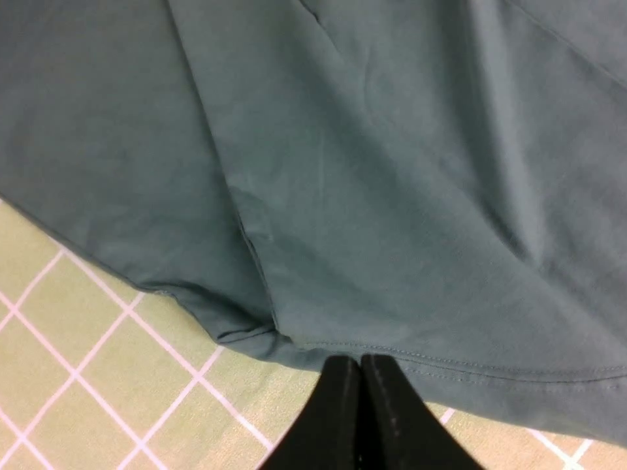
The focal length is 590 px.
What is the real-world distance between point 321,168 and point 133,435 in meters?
0.142

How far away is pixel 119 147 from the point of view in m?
0.292

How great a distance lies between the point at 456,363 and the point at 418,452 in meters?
0.155

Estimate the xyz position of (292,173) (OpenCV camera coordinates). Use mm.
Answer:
(-9, -27, 262)

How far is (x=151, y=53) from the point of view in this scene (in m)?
0.301

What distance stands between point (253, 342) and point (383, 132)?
0.347ft

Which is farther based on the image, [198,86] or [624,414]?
[198,86]

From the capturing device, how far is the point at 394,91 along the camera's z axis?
0.861ft

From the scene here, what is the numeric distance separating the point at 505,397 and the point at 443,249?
62mm

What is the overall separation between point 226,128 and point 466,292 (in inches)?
5.15

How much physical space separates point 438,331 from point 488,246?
4.0cm

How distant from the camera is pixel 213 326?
25.0cm

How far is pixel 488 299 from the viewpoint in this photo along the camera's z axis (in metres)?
0.229

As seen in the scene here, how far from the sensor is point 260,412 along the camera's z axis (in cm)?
25.0

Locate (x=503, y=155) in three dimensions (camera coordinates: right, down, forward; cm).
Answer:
(7.9, -3.3, 24.4)

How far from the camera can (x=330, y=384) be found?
100 millimetres

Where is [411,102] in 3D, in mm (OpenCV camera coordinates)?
(43, -59, 261)

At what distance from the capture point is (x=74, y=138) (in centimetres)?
30.1

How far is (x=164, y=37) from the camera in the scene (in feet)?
0.988
